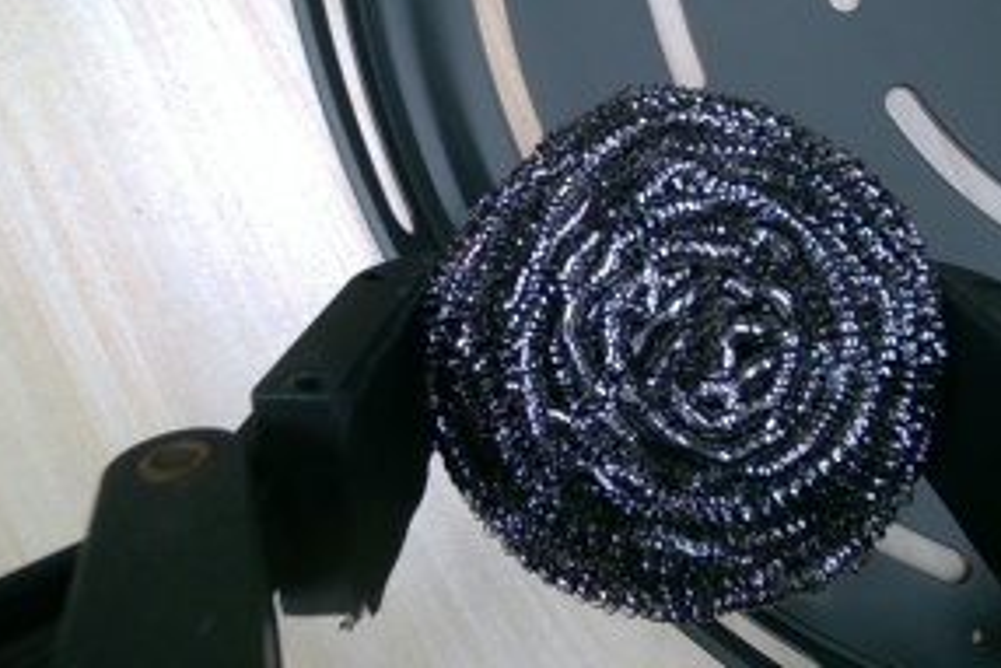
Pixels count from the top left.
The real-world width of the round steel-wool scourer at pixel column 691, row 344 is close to 49 mm.
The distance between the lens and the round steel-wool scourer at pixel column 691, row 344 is 68 mm.
